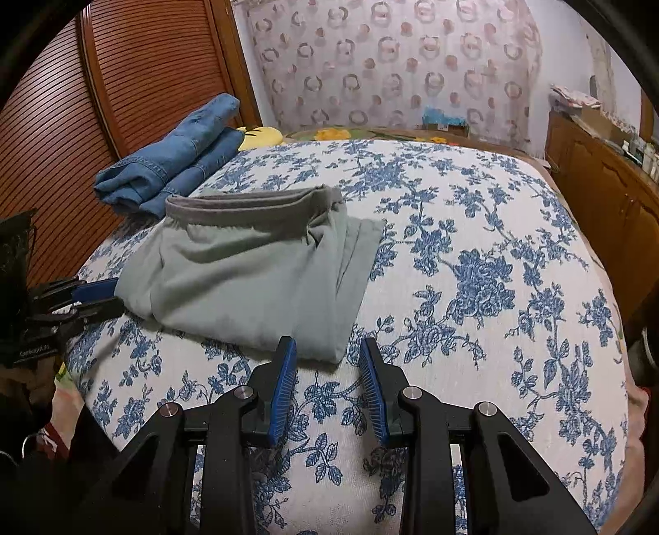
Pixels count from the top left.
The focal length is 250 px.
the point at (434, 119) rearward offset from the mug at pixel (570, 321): not in this picture
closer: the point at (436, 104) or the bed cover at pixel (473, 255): the bed cover at pixel (473, 255)
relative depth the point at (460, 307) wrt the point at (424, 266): -25 millimetres
